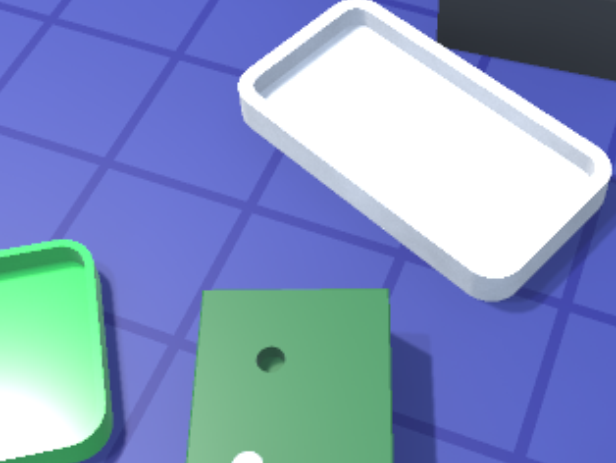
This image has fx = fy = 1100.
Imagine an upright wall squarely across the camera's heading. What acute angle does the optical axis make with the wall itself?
34 deg

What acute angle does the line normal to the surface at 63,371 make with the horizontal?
90 deg

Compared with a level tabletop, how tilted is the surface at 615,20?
90 deg

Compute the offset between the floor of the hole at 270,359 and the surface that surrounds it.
5 millimetres

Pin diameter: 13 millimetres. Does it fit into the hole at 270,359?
no

